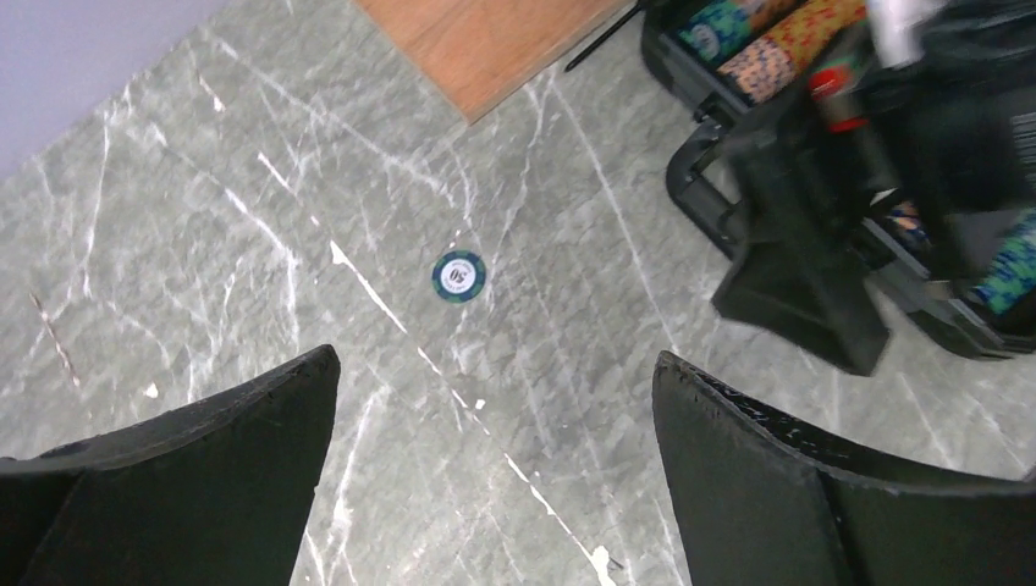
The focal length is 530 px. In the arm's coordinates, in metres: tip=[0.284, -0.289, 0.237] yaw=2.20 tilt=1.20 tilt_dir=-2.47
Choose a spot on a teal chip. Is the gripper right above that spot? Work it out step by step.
Teal chip: pixel (458, 274)
Spot straight below the gripper: (544, 420)
Error right in the picture: about -0.063 m
Error up in the picture: about 0.105 m
Picture right, in the arm's axes = (cos(yaw), sin(yaw)) = (cos(2.20), sin(2.20)) = (-0.589, 0.808)
Picture up, in the arm's axes = (-sin(yaw), cos(yaw)) = (-0.808, -0.589)
Move = error right * picture right + error up * picture up = -0.063 * (-0.589, 0.808) + 0.105 * (-0.808, -0.589) = (-0.048, -0.113) m
Goal = tip + move = (0.284, -0.289) + (-0.048, -0.113) = (0.236, -0.402) m
Length of the move = sqrt((-0.048)^2 + (-0.113)^2) = 0.123 m
Lined up (within 0.02 m)? 0.123 >= 0.02, so no
